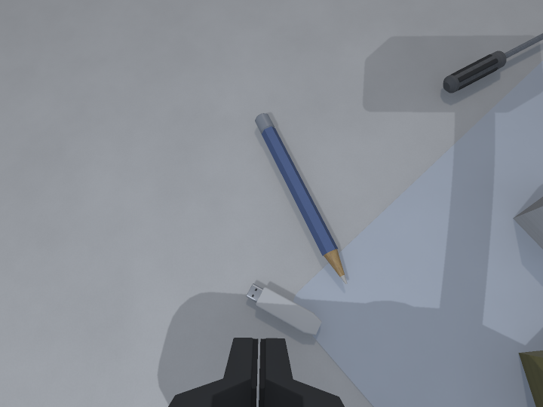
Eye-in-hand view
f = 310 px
Compute the depth of the screwdriver @ (483,67) in camera coordinates.
a. 13.4 centimetres
b. 20.4 centimetres
b. 20.4 centimetres
How far back from the lens is the pencil @ (300,194)?
a. 18.6 centimetres
b. 7.5 centimetres
c. 11.8 centimetres
d. 4.7 centimetres
a. 18.6 centimetres
Camera-wise, the spot at pixel (154,2) or the plug @ (284,310), which is closer?
a. the spot at pixel (154,2)
b. the plug @ (284,310)
b. the plug @ (284,310)
what is distance of the spot at pixel (156,296) to the camera
a. 18.3 centimetres
b. 11.3 centimetres
a. 18.3 centimetres
